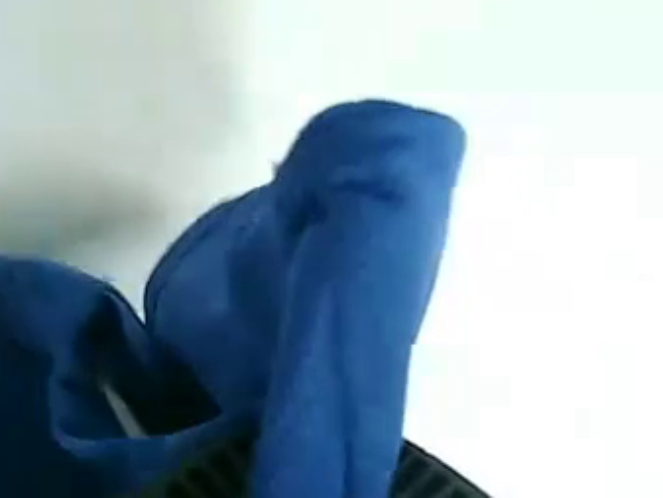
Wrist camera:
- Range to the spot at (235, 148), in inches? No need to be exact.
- 10 in
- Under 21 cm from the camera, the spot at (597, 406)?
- no
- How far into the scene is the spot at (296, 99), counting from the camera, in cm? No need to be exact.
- 27 cm
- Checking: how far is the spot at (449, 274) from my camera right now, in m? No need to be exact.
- 0.27 m
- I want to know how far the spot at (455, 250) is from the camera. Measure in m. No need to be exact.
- 0.27 m
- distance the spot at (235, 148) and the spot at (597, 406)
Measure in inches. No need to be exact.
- 5 in
